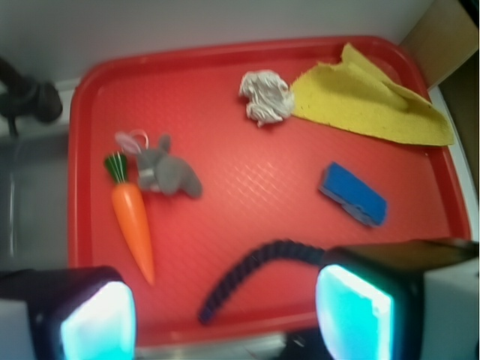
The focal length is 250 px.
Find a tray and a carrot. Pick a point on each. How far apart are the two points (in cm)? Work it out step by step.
Tray: at (259, 174), depth: about 25.4 cm
Carrot: at (127, 200), depth: about 22.4 cm
Offset across the image: about 12.6 cm
Depth offset = 25.4 - 22.4 = 3.0 cm
Straight-line distance = sqrt(offset across the image^2 + depth offset^2) = sqrt(12.6^2 + 3.0^2) = 13.0 cm
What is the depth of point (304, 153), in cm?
26.0
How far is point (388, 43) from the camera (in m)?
0.30
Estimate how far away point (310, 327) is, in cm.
21.5
